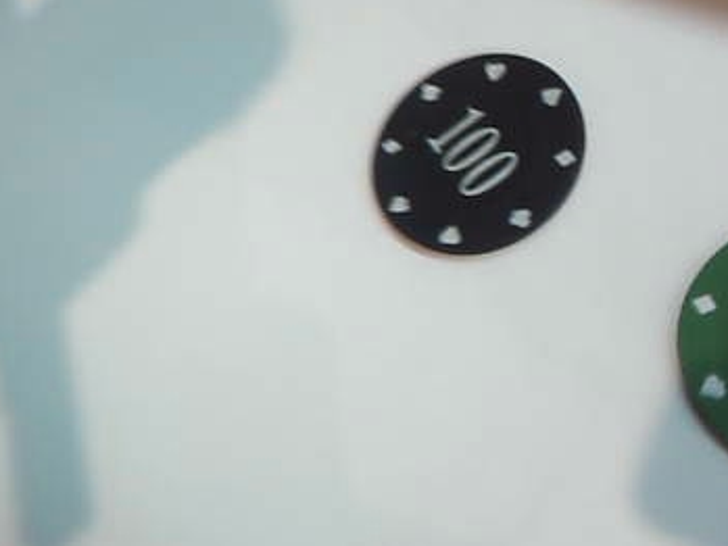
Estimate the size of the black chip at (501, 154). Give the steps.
Actual size: about 3.8 cm
Edges: (376, 154), (583, 154)
Apparent size = 583 - 376 = 207 px
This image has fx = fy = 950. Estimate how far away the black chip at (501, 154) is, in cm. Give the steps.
Depth = focal length * actual size / apparent size = 950 * 3.8 / 207 = 17.4 cm
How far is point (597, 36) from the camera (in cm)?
16.8
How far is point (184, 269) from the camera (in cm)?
20.1
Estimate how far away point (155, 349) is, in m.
0.199
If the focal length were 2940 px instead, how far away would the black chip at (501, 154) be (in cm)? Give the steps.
Depth = focal length * actual size / apparent size = 2940 * 3.8 / 207 = 54.0 cm
